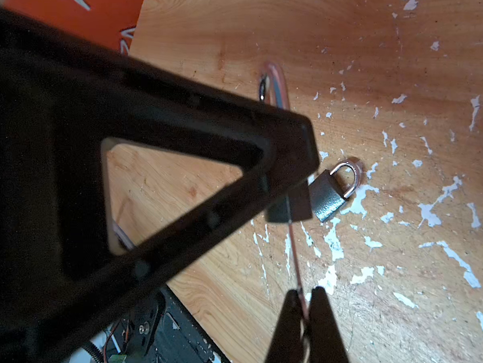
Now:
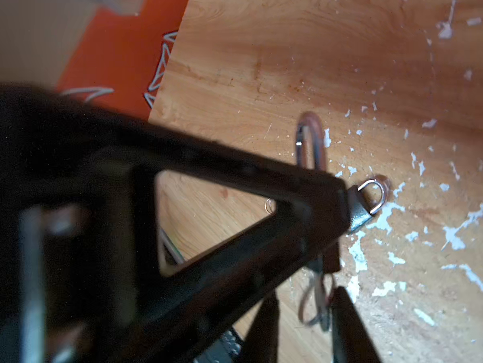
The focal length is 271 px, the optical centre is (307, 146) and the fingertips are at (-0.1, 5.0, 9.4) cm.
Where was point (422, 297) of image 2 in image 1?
[401, 280]
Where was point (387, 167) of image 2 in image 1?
[359, 148]
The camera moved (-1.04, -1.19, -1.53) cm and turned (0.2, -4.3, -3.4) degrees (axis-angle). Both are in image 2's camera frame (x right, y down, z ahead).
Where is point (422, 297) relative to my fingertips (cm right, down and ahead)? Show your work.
Match in image 1: (401, 280)
Lens distortion: small
Corrected for the turn = (401, 280) rotated by (-0.2, 4.3, 3.4) degrees = (416, 291)
Parallax in x = 416 - 422 = -6 px, too small to triangulate
Depth: about 20.3 cm
Right of the camera: about 8.7 cm
Down from the camera: about 10.6 cm
From the fingertips = (right, down, depth) - fingertips = (8.7, 10.6, 20.3) - (-0.1, 5.0, 9.4) = (8.8, 5.6, 10.9) cm
If I closed now, would that point be between the fingertips? no
